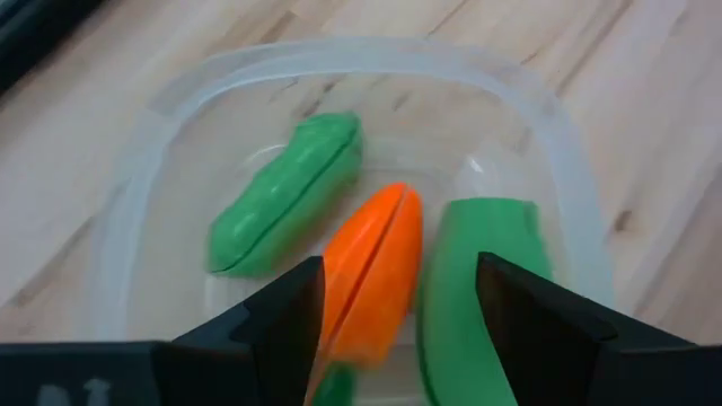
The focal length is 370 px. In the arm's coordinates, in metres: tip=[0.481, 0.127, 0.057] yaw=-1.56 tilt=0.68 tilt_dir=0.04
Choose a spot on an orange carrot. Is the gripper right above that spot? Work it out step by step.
Orange carrot: at (378, 265)
Where the gripper would land: (396, 277)
Offset right in the image ≈ -0.006 m
Offset up in the image ≈ 0.004 m
Image right, in the arm's axes = (cos(yaw), sin(yaw)) = (cos(-1.56), sin(-1.56)) = (0.011, -1.000)
Image up, in the arm's axes = (-sin(yaw), cos(yaw)) = (1.000, 0.011)
Move = offset right × image right + offset up × image up = -0.006 × (0.011, -1.000) + 0.004 × (1.000, 0.011) = (0.004, 0.006) m
Target = tip + move = (0.481, 0.127) + (0.004, 0.006) = (0.485, 0.133) m
Distance to move = √(0.004² + 0.006²) = 0.007 m
Lined up (within 0.02 m)? 0.007 < 0.02, so yes
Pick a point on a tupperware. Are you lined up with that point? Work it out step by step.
Tupperware: at (530, 102)
Where the gripper would land: (396, 277)
Offset right in the image ≈ 0.072 m
Offset up in the image ≈ 0.091 m
Image right, in the arm's axes = (cos(yaw), sin(yaw)) = (cos(-1.56), sin(-1.56)) = (0.011, -1.000)
Image up, in the arm's axes = (-sin(yaw), cos(yaw)) = (1.000, 0.011)
Move = offset right × image right + offset up × image up = 0.072 × (0.011, -1.000) + 0.091 × (1.000, 0.011) = (0.092, -0.071) m
Target = tip + move = (0.481, 0.127) + (0.092, -0.071) = (0.573, 0.056) m
Distance to move = √(0.092² + (-0.071)²) = 0.116 m
Lined up (within 0.02 m)? 0.116 ≥ 0.02, so no
